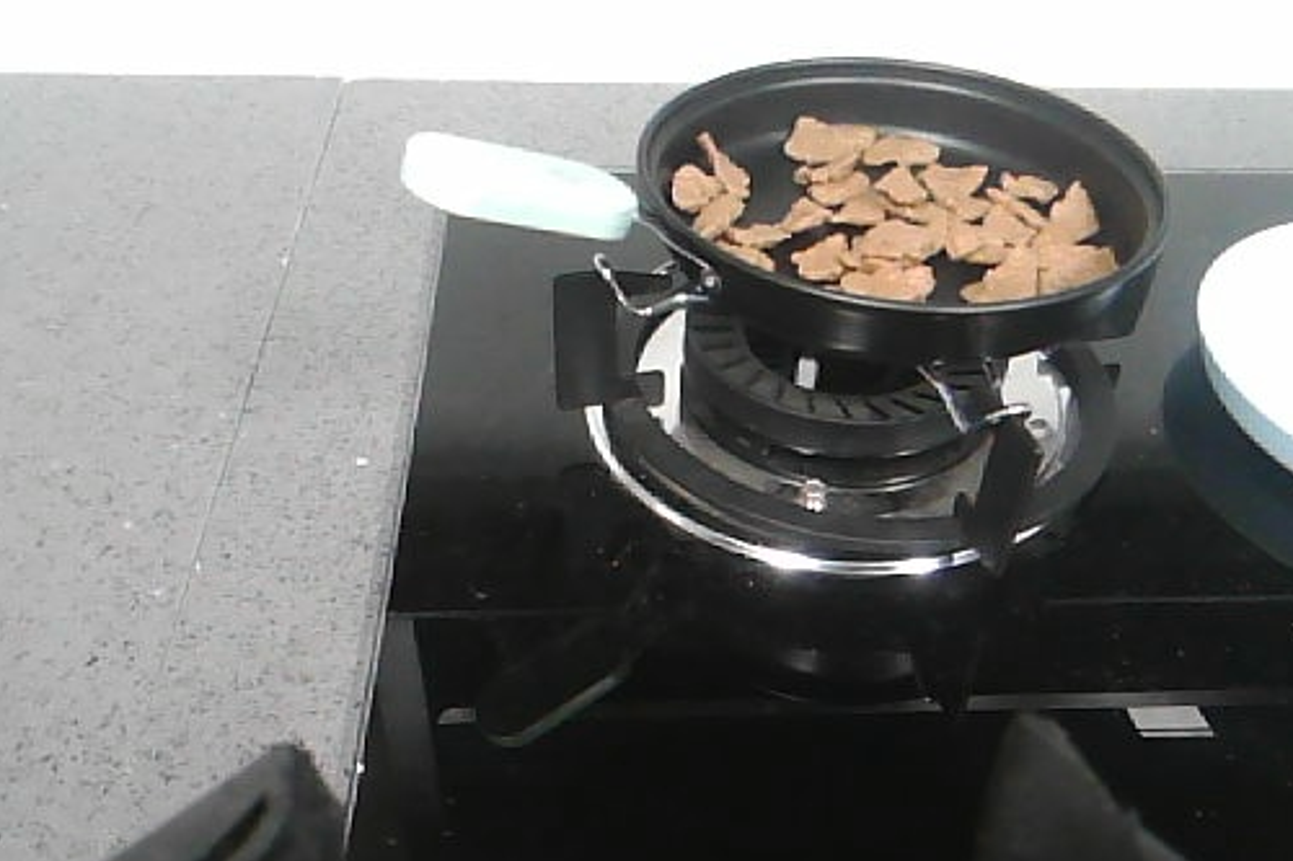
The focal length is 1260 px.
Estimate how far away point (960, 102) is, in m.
0.453
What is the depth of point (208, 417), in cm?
44.0
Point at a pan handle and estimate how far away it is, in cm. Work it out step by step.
Position in the image: (518, 184)
Edge pixels: (402, 166), (633, 210)
Span in the image = sqrt((633 - 402)^2 + (210 - 166)^2) = 235 px
Physical span ≈ 6.2 cm
Depth = focal length * physical span / span in the image = 1260 * 6.2 / 235 = 33.2 cm
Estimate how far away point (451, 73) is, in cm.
64.1
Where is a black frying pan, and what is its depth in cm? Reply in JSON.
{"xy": [901, 197], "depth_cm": 41.0}
